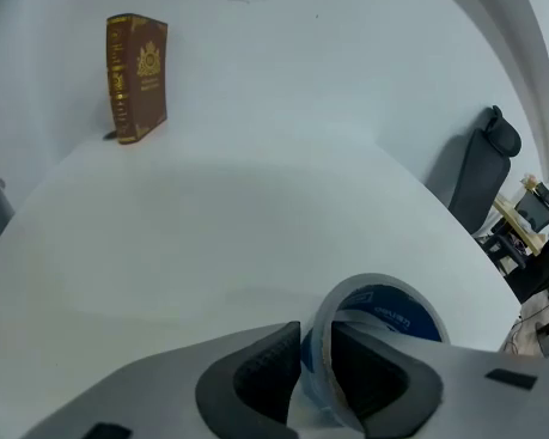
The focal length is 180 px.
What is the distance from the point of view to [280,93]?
1.355 ft

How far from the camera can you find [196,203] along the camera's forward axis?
22.1cm

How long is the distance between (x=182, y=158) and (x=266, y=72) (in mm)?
289

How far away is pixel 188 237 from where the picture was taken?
18.6cm

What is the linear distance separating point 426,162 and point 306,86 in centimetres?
60.4

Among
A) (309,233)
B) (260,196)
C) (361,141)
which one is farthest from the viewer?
(361,141)

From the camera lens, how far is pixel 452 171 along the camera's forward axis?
2.081 ft

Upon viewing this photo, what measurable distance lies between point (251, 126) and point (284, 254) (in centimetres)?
38.0

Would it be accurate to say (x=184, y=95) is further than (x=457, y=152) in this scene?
No

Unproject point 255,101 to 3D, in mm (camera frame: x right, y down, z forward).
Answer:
(-58, -296, 421)

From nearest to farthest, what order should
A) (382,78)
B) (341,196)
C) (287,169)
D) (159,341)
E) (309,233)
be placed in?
1. (159,341)
2. (309,233)
3. (341,196)
4. (287,169)
5. (382,78)

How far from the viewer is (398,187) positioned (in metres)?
0.329

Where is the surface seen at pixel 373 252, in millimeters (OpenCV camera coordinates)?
(125, 42, 202)

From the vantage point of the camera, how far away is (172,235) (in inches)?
7.29

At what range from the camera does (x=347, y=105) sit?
0.441 m

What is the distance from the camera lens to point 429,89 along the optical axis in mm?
382

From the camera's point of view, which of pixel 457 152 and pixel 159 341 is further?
pixel 457 152

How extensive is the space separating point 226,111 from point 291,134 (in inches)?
6.83

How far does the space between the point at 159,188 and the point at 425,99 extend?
750 millimetres

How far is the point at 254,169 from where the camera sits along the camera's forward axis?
0.958ft

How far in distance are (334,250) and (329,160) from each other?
0.229m

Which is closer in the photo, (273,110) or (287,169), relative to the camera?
(287,169)

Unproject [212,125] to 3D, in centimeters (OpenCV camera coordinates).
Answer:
(-15.3, -22.3, 41.2)
